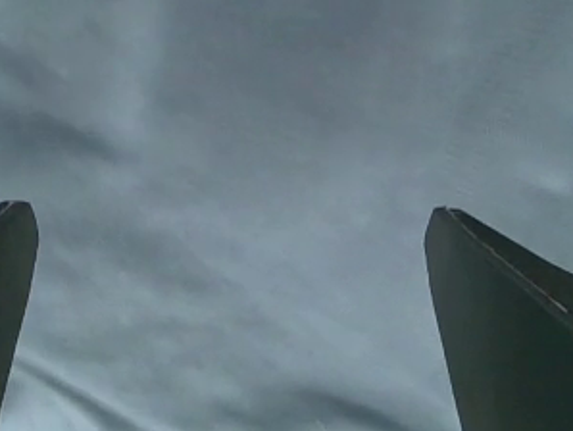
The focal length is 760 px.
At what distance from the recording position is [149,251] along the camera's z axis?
207mm

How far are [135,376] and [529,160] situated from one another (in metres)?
0.13

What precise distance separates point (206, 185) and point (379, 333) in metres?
0.07

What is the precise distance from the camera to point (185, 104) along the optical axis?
0.590 feet

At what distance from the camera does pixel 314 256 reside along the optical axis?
205 millimetres

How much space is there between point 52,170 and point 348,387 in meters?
0.11

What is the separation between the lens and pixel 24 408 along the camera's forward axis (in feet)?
0.81

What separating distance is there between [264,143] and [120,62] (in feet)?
0.13

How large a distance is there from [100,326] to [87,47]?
8.9 centimetres

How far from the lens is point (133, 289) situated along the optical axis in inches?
8.46

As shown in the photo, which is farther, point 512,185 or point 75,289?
point 75,289

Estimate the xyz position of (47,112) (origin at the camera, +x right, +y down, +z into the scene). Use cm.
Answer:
(-6.0, -2.6, 18.3)

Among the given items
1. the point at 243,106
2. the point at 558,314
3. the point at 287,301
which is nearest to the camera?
the point at 558,314

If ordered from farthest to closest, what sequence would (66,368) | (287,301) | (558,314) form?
(66,368), (287,301), (558,314)

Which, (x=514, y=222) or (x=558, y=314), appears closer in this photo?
(x=558, y=314)

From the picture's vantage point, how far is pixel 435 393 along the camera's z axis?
232mm

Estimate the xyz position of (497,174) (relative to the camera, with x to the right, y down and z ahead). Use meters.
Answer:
(0.051, -0.010, 0.186)

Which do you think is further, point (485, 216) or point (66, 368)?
point (66, 368)

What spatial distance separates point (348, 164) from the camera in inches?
7.36

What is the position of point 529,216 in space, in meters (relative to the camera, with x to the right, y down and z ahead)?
(0.061, 0.000, 0.193)

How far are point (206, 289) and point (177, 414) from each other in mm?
54

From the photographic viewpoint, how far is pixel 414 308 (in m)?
0.21

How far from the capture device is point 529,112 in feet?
0.58
